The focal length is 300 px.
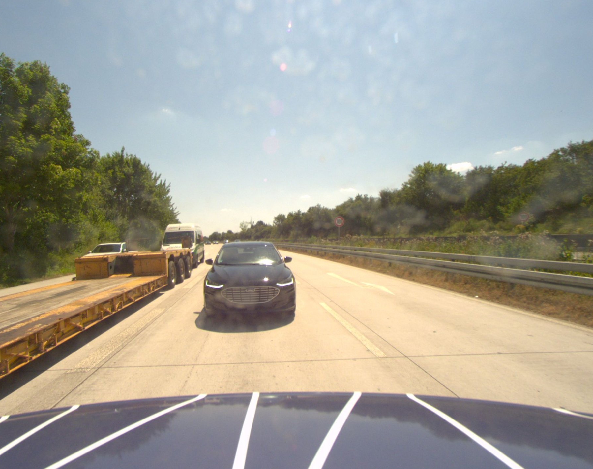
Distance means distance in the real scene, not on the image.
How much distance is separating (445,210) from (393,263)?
2827cm

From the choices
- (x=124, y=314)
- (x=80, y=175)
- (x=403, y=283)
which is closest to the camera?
(x=124, y=314)

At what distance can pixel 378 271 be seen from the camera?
43.1ft

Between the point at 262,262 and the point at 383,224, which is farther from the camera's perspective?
the point at 383,224

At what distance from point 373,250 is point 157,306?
1274 cm

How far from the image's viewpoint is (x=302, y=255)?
2590cm

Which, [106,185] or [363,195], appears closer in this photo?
[106,185]

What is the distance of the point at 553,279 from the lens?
24.7 feet

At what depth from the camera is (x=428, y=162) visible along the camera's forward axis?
1620 inches

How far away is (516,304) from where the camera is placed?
7.08 m

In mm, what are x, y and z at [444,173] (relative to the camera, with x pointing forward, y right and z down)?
(38209, 16955, -7025)

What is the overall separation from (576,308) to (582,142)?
2646 cm

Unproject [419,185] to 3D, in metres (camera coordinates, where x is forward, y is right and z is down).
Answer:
(42.76, 15.84, -6.45)

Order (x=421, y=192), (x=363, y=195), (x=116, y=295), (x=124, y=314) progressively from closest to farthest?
(x=124, y=314) → (x=116, y=295) → (x=421, y=192) → (x=363, y=195)

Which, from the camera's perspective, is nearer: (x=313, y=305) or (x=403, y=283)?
(x=313, y=305)

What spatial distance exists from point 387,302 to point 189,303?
5.04m

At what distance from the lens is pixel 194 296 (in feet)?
27.9

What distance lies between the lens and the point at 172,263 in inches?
382

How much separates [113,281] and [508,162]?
3616 cm

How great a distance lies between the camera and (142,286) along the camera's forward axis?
7047 mm

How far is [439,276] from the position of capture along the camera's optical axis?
10694mm

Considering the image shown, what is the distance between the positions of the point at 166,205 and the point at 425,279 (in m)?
37.0

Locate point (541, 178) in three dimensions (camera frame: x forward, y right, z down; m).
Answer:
(25.82, 18.27, -4.19)
